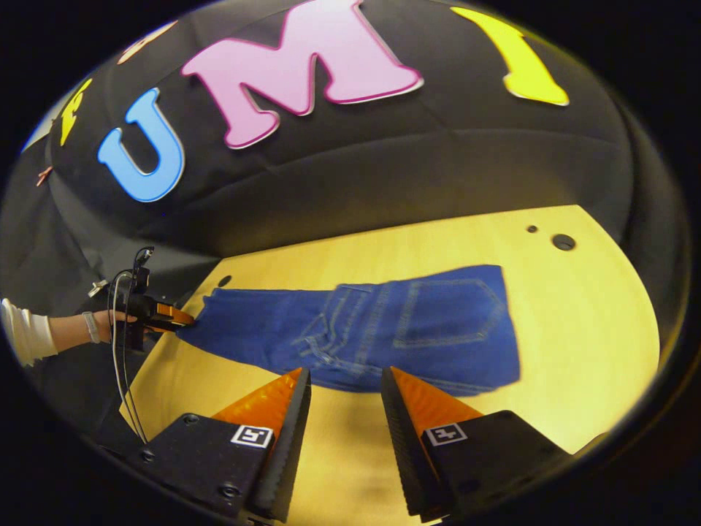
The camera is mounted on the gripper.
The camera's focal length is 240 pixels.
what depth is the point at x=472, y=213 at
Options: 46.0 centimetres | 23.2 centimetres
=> 46.0 centimetres
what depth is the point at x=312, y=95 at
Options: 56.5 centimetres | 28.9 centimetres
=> 28.9 centimetres
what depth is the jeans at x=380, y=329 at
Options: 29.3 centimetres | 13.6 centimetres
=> 29.3 centimetres
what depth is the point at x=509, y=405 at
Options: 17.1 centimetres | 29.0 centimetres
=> 17.1 centimetres
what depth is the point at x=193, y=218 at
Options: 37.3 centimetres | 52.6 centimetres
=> 52.6 centimetres
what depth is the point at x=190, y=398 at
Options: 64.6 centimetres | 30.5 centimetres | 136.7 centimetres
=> 30.5 centimetres
